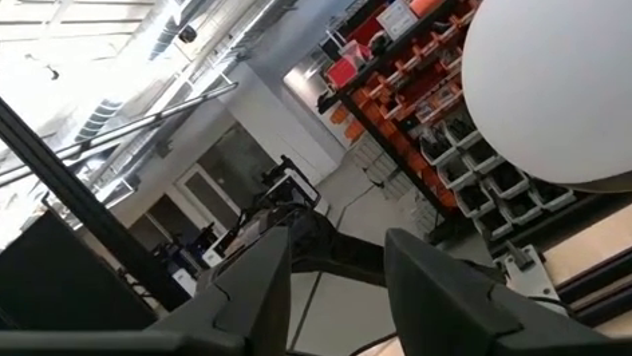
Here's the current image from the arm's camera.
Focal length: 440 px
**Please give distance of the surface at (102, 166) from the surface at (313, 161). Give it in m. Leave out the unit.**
2.60

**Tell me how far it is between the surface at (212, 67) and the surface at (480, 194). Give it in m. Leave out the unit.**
4.02

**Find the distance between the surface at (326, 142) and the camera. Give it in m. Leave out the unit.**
5.48

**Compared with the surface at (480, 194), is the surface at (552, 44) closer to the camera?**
yep

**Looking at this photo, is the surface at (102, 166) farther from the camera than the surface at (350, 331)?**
yep

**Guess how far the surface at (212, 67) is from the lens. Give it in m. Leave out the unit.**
5.31

